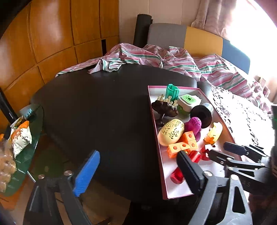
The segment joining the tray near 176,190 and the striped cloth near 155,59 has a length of 65.5 cm.
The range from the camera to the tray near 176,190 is 14.5 cm.
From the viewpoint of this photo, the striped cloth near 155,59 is 56.7 cm away.
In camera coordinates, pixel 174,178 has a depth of 14.3 cm.
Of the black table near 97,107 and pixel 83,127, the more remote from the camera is the black table near 97,107.
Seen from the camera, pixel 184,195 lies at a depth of 11.7 cm.
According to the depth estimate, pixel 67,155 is 19.4 cm from the camera.
